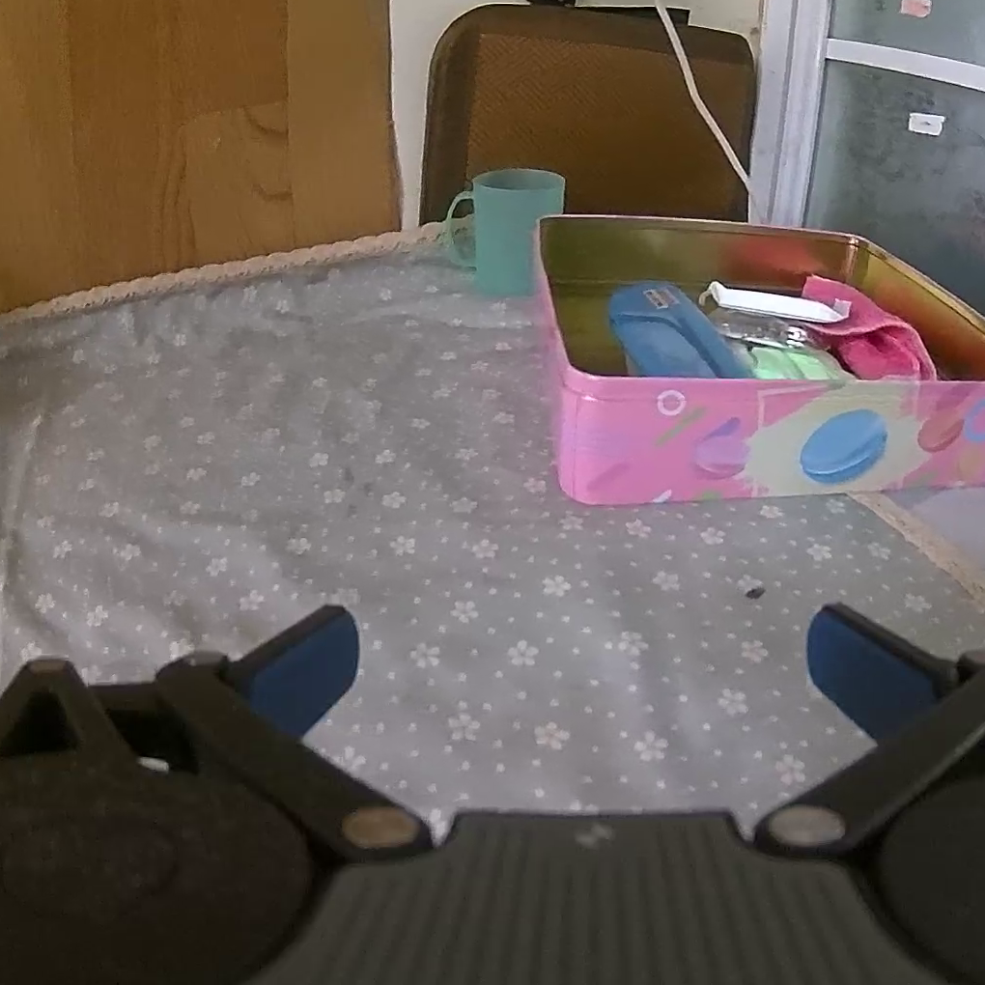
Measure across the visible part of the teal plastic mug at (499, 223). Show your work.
Physical span ≈ 10.8 cm
Opposite edges: (476, 286), (520, 169)
Apparent span = √((520 - 476)² + (286 - 169)²) = 125 px
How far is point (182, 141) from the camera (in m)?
0.452
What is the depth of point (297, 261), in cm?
54.5
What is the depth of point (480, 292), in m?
0.594
